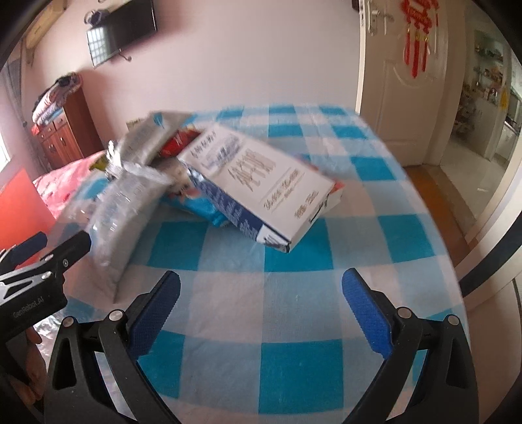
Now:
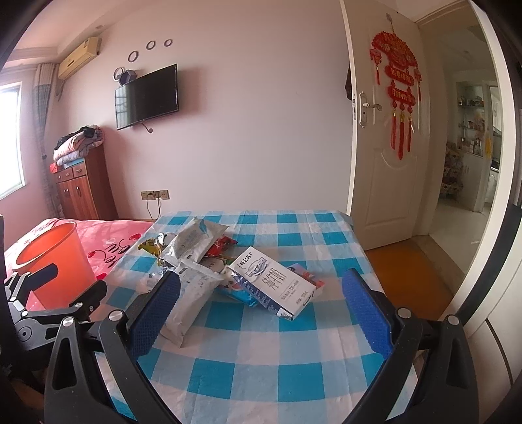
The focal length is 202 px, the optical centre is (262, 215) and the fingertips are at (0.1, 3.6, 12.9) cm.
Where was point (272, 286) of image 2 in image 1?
[247, 183]
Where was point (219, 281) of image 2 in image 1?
[165, 186]
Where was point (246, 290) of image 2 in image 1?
[206, 195]
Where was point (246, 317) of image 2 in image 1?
[209, 247]
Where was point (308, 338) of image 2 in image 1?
[318, 287]
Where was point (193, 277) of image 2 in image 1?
[131, 186]
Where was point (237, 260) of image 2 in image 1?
[191, 146]
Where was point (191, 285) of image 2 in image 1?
[126, 198]
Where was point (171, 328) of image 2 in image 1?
[100, 273]
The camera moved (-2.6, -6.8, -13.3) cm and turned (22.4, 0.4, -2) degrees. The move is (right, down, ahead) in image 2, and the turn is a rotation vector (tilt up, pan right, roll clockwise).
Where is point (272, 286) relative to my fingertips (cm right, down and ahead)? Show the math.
Same point in image 1: (247, 183)
Lens distortion: small
With the camera's turn undone = (247, 183) rotated by (-22.4, -0.4, 2) degrees = (245, 263)
Shift in x = 245 - 272 = -27 px
Pixels from centre = 245 - 262 = -17 px
Depth = (focal length * move right - pixels from centre * move ahead) / shift = (202 * (-2.6) - (-17) * (-13.3)) / (-27) = (-525.2 - 226.1) / (-27) = -751.3 / (-27) = 27.8 cm
Right of the camera ≈ 1.4 cm
Down from the camera ≈ 10.2 cm
Offset = (right, down, depth) - fingertips = (1.4, 10.2, 27.8) - (0.1, 3.6, 12.9) = (1.3, 6.6, 14.9) cm
Would the fingertips close on that exact spot? no
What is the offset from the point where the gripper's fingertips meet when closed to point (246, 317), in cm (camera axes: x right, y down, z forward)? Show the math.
Same point in image 1: (209, 247)
Lens distortion: small
With the camera's turn undone = (209, 247) rotated by (-22.4, -0.4, 2) degrees = (196, 336)
Shift in x = 196 - 246 = -50 px
Pixels from centre = 196 - 262 = -66 px
Depth = (focal length * move right - pixels from centre * move ahead) / shift = (202 * (-2.6) - (-66) * (-13.3)) / (-50) = (-525.2 - 877.8) / (-50) = -1403 / (-50) = 28.1 cm
Right of the camera ≈ -2.5 cm
Down from the camera ≈ 15.7 cm
Offset = (right, down, depth) - fingertips = (-2.5, 15.7, 28.1) - (0.1, 3.6, 12.9) = (-2.6, 12.1, 15.2) cm
Would the fingertips close on that exact spot? no
